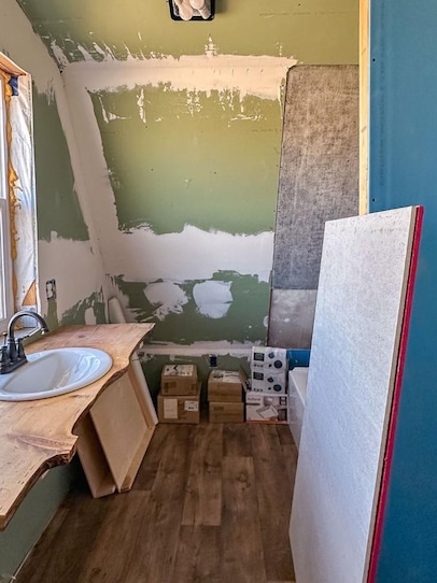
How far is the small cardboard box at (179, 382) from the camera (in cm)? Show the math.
Edges: (160, 380), (198, 380)
Real span ≈ 29.9 cm
Span in the image = 198 − 160 = 38 px
Focal length ≈ 360 px
Distance from the camera = focal length × real span ÷ span in the image = 360 × 29.9 ÷ 38 = 283.3 cm
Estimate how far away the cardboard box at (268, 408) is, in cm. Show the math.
Edges: (245, 406), (286, 406)
Real span ≈ 32.4 cm
Span in the image = 286 − 245 = 41 px
Distance from the camera = focal length × real span ÷ span in the image = 360 × 32.4 ÷ 41 = 284.5 cm
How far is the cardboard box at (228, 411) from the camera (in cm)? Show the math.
Edges: (208, 412), (244, 412)
Real span ≈ 28.3 cm
Span in the image = 244 − 208 = 36 px
Distance from the camera = focal length × real span ÷ span in the image = 360 × 28.3 ÷ 36 = 283.0 cm
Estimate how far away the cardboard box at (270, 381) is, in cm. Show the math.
Edges: (249, 381), (286, 381)
Real span ≈ 28.9 cm
Span in the image = 286 − 249 = 37 px
Distance from the camera = focal length × real span ÷ span in the image = 360 × 28.9 ÷ 37 = 281.2 cm
